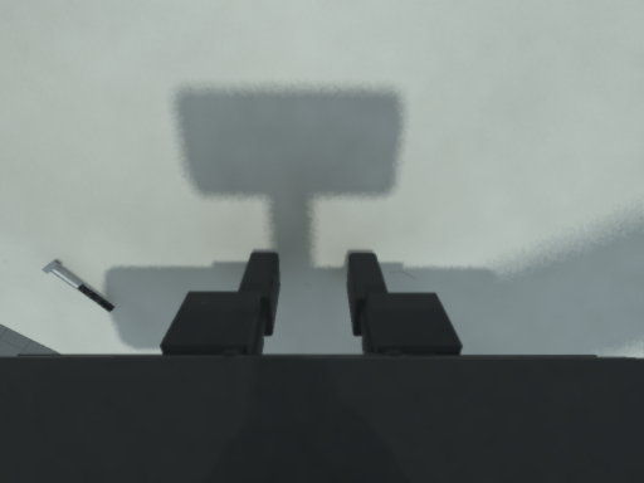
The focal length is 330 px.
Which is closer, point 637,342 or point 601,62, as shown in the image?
point 601,62

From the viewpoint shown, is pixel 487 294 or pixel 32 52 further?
pixel 487 294

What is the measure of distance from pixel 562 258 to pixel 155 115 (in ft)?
0.490

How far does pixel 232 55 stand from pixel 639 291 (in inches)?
6.89

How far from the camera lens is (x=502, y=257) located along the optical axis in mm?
125

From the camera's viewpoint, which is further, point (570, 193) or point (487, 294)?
point (487, 294)

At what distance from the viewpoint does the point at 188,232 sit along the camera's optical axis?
116 mm

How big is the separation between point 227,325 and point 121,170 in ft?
0.206

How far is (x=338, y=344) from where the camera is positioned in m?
0.145

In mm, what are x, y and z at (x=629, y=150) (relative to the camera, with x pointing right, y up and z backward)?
(98, 29, -106)

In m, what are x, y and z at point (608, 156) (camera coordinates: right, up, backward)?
(0.092, 0.027, -0.107)

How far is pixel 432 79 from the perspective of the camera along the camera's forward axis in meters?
0.095

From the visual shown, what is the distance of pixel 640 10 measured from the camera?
0.088 m

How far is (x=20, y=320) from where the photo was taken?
0.438 feet

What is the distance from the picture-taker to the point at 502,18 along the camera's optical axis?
0.088 meters

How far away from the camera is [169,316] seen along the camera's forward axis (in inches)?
5.30

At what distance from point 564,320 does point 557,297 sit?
0.047 feet
